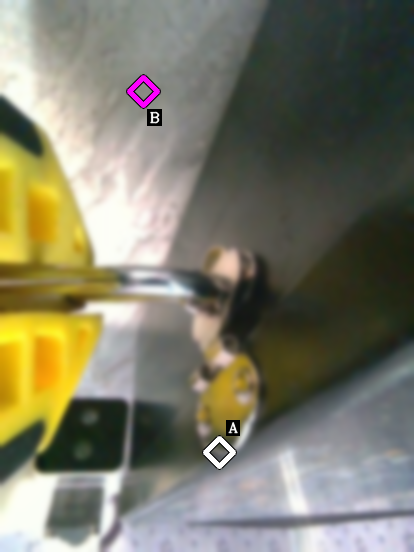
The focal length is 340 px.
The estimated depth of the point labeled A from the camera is 5.9 cm.
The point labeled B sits 9.9 cm from the camera.
